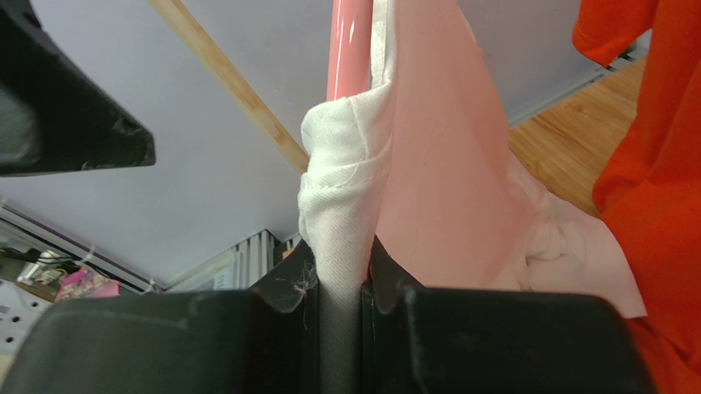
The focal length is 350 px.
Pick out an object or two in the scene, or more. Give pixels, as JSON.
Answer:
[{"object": "pink hanger", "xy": [350, 41]}]

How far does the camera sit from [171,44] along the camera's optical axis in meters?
0.489

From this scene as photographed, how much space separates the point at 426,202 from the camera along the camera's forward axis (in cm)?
17.0

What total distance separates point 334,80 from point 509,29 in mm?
577

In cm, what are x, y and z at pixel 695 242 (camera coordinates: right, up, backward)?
(30.9, -4.1, -31.0)

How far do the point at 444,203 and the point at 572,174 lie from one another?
39.3 centimetres

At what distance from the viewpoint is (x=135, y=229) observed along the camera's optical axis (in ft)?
2.260

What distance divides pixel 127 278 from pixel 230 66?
573mm

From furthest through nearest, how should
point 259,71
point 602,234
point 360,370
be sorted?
1. point 259,71
2. point 602,234
3. point 360,370

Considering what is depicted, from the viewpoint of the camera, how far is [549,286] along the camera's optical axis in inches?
13.82

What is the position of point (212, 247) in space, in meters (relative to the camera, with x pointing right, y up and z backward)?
(-0.285, -0.110, -0.754)

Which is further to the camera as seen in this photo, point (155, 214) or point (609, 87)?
point (155, 214)

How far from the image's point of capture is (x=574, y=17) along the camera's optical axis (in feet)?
1.824

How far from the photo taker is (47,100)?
13.3cm

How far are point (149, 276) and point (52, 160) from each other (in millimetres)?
744

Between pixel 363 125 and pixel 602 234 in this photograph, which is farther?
pixel 602 234

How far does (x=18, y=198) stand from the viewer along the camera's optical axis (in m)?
0.608

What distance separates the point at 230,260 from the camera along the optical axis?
2.421 feet
